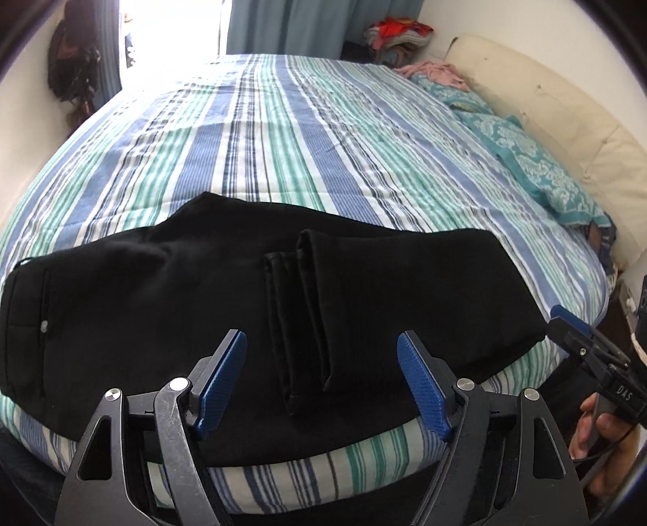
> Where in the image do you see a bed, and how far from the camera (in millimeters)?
(323,134), 443 mm
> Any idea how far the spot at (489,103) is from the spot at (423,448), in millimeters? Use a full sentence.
The spot at (489,103) and the spot at (423,448) sit about 1545 mm from each other.
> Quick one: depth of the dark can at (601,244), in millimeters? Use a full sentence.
There isn't a dark can in this view.
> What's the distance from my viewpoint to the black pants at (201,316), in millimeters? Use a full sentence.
The distance between the lens and the black pants at (201,316) is 175 mm.
